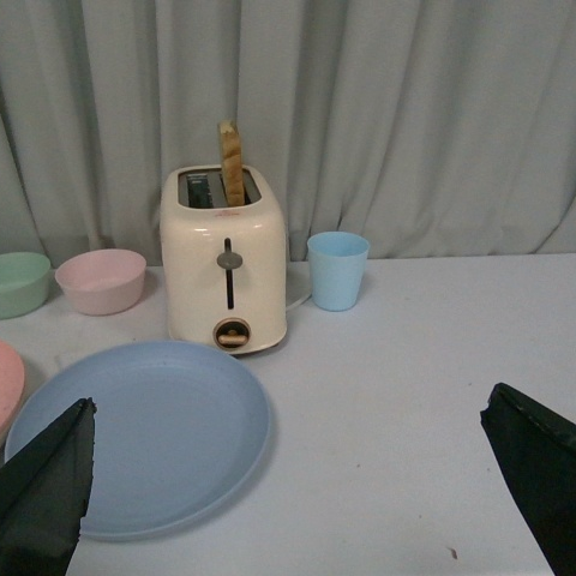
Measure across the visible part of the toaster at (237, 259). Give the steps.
True size ≈ 12.7 cm
Edges: (162, 259), (285, 259)
Apparent size = 285 - 162 = 123 px
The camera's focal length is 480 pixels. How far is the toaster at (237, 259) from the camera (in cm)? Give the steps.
Distance from the camera = focal length * true size / apparent size = 480 * 12.7 / 123 = 49.6 cm
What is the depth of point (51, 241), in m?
0.70
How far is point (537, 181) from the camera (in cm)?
66.5
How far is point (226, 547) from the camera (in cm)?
34.6
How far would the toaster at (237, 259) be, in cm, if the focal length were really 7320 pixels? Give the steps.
Distance from the camera = focal length * true size / apparent size = 7320 * 12.7 / 123 = 755.8 cm
